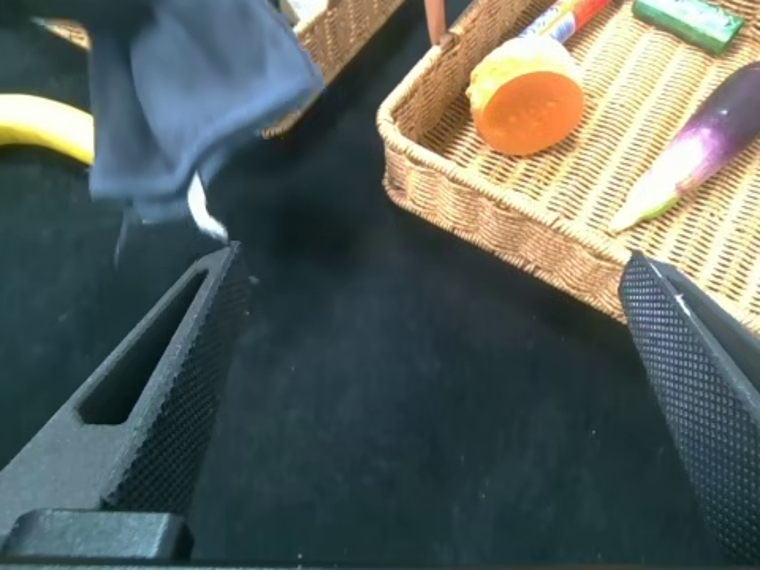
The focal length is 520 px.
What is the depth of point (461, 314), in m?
0.341
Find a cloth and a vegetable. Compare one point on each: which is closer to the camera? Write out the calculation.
Cloth: at (203, 70), depth ~ 25.7 cm
Vegetable: at (744, 103), depth ~ 34.2 cm
Compare the depths: 25.7 < 34.2
Answer: cloth
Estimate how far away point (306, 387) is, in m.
0.325
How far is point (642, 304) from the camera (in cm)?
11.8
